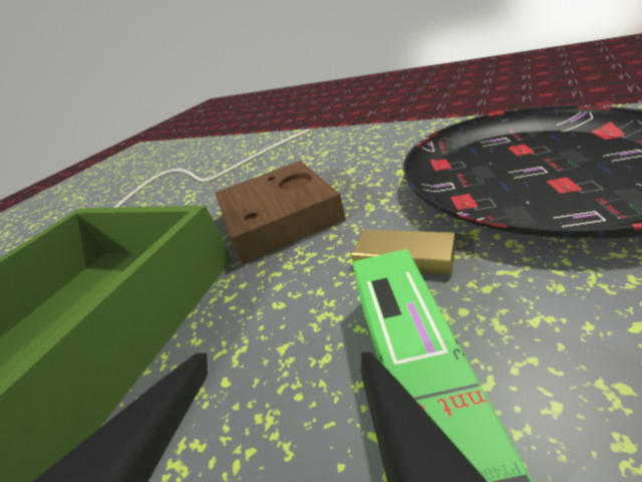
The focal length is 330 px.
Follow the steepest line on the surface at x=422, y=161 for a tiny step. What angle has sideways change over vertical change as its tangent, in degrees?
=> 60
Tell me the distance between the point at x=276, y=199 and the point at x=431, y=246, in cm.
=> 13.0
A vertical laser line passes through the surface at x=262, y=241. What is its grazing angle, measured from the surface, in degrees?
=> 0
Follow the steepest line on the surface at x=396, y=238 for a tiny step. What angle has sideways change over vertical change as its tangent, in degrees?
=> 90
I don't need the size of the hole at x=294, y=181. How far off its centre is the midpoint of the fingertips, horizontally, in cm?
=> 20.4
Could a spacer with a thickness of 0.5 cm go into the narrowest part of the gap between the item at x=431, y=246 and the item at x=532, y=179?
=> Yes
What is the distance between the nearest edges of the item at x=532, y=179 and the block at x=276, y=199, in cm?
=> 5.2
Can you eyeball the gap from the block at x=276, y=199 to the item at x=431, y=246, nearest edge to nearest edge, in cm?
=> 3.5
